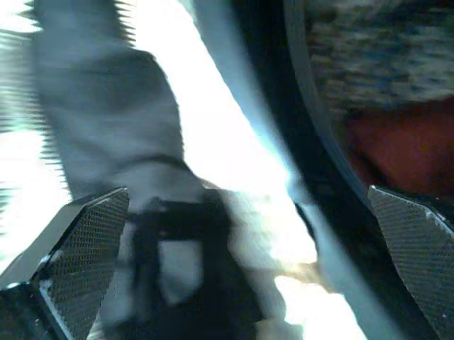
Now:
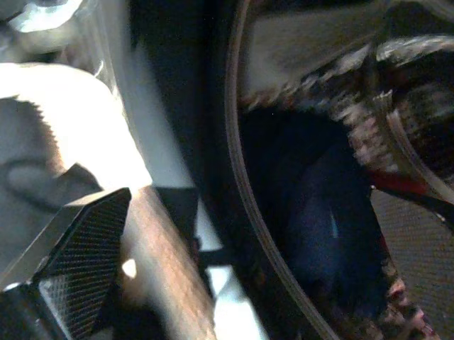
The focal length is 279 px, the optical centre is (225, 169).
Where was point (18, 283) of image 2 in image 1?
on the gripper
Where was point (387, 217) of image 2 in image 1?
on the gripper
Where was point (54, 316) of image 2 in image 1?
on the gripper
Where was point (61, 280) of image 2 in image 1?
on the gripper
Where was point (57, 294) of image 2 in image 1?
on the gripper
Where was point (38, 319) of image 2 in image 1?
on the gripper
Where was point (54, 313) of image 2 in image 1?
on the gripper
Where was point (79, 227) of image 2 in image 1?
on the gripper
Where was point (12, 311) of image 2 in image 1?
on the gripper
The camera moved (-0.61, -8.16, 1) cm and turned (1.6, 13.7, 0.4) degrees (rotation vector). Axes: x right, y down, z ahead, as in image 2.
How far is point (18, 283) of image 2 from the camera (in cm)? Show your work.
Match in image 1: it moves with the camera, so can't triangulate
Depth by eye: about 5.4 cm
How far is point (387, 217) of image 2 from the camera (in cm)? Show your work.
Match in image 1: it moves with the camera, so can't triangulate
Depth by eye: about 9.0 cm
